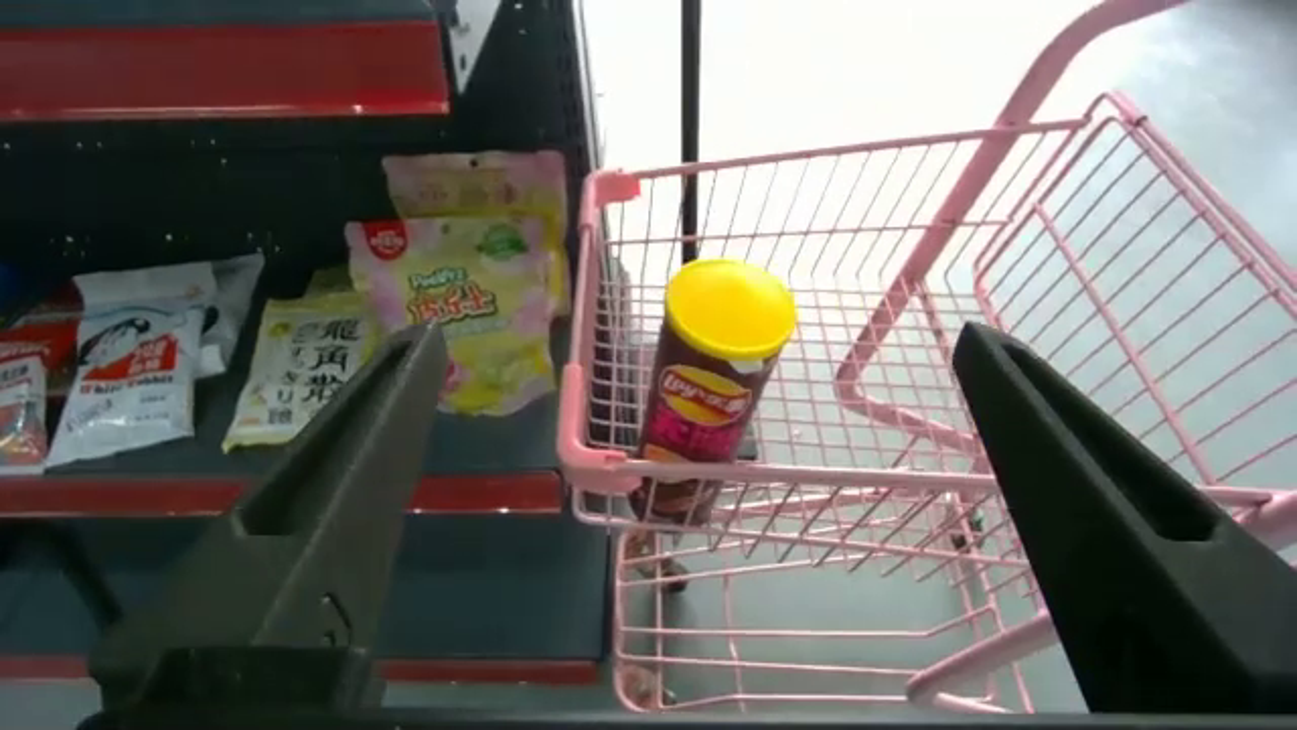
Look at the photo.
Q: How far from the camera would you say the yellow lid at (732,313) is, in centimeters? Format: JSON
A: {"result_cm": 33.3}
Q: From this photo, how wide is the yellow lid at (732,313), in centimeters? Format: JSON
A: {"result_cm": 6.4}
